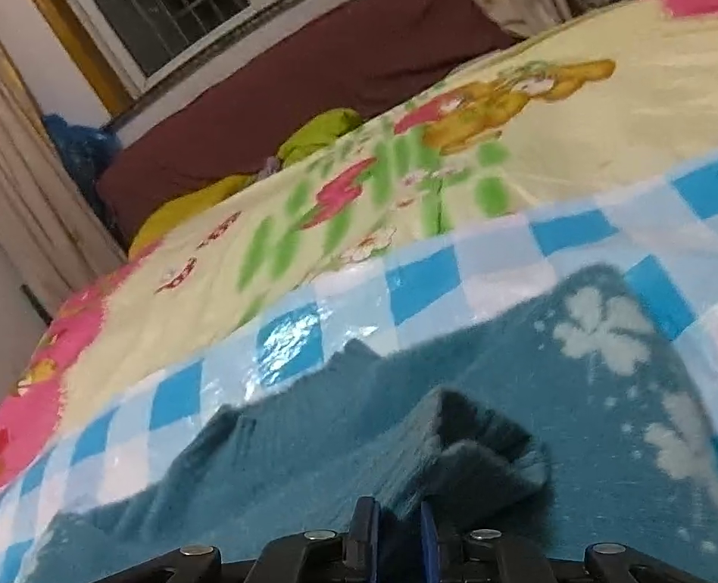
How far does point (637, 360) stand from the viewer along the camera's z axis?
20.7 cm

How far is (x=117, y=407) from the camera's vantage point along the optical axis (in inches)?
18.96

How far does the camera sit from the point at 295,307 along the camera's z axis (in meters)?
0.435

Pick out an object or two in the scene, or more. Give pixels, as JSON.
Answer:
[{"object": "teal garment", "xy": [458, 456]}]

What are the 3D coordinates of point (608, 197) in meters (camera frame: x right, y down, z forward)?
(0.181, -0.074, 0.384)

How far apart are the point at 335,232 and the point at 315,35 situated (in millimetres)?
1493

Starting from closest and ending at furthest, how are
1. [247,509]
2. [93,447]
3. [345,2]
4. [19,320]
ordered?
[247,509] → [93,447] → [345,2] → [19,320]

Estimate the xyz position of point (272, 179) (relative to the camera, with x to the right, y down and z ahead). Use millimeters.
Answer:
(-172, -225, 1098)

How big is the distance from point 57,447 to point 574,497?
0.506m

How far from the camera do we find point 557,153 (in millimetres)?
491

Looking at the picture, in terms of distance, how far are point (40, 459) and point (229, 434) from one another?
0.987 feet

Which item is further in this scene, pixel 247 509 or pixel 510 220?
pixel 510 220

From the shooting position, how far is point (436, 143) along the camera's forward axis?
684mm

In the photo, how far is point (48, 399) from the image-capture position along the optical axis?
746mm

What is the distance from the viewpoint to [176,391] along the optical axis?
44.6 cm

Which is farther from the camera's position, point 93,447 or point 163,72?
point 163,72

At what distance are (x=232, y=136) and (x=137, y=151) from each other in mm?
434

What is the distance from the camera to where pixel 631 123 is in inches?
18.41
